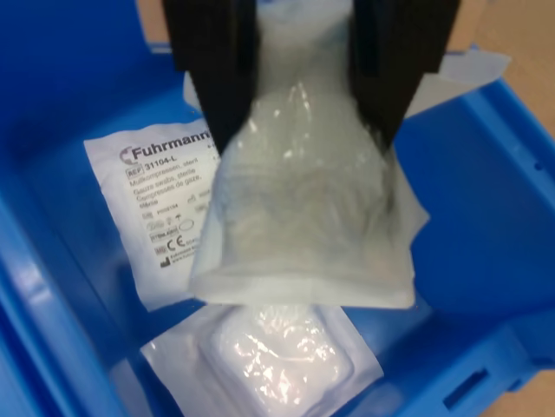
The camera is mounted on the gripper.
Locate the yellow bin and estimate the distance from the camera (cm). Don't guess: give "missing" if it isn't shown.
missing
